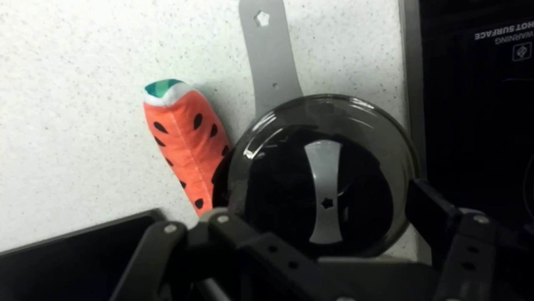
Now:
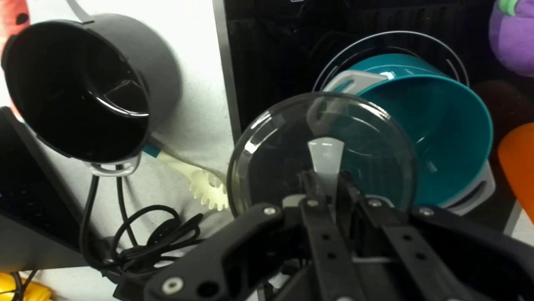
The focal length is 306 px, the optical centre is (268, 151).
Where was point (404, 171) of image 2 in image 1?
moved
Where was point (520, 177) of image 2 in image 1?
out of view
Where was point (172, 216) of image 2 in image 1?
out of view
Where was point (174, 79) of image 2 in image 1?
hidden
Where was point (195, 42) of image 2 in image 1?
hidden
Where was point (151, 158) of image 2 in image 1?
hidden
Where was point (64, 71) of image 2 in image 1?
hidden
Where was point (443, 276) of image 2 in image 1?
on the gripper
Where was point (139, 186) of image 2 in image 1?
hidden
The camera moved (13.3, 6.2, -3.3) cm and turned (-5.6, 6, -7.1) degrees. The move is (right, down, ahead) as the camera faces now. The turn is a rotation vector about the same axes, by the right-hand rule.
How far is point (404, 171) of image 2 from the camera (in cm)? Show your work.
Match in image 1: it moved, so can't triangulate
Estimated depth ≈ 16.4 cm
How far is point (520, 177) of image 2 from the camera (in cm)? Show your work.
Match in image 1: out of view, so can't triangulate
Estimated depth ≈ 24.9 cm
